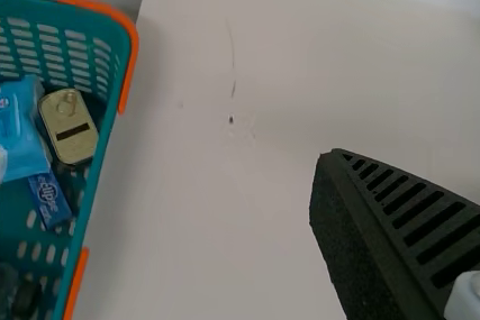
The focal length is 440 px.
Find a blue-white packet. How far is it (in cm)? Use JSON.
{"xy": [7, 107], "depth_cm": 55.0}
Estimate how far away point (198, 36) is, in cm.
52.4
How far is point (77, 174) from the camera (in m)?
0.58
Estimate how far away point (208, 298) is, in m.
0.41
